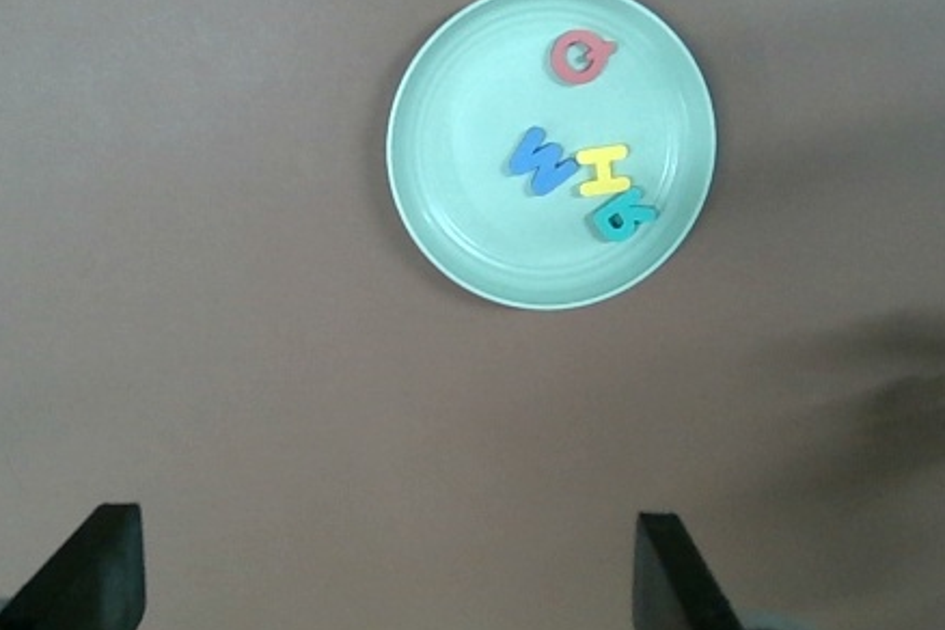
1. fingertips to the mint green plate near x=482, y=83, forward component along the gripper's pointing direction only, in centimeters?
approx. 36.5 cm
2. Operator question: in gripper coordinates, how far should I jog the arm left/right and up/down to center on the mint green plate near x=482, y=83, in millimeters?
34 mm to the right and 126 mm up
